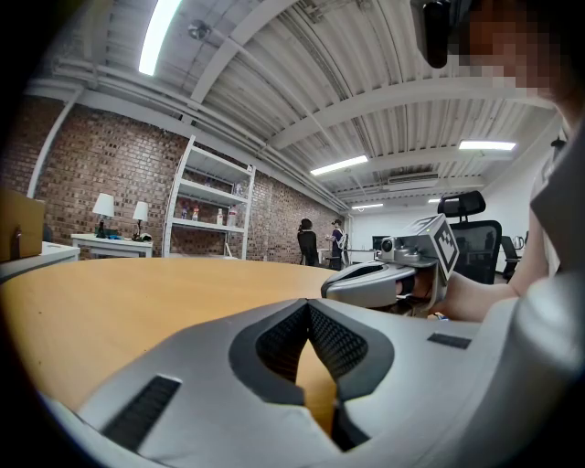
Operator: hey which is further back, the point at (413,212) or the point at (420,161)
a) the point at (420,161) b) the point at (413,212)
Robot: b)
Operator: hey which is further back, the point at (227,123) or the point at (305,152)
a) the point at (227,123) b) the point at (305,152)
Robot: b)
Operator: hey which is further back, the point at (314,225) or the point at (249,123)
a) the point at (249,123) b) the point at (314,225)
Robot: b)
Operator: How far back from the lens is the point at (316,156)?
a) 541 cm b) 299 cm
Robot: b)
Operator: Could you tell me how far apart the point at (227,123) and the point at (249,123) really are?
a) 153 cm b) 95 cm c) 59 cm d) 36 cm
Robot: c)
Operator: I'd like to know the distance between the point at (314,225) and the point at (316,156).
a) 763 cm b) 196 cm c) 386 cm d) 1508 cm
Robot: b)
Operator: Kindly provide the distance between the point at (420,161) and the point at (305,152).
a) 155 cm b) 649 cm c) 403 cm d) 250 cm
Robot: d)
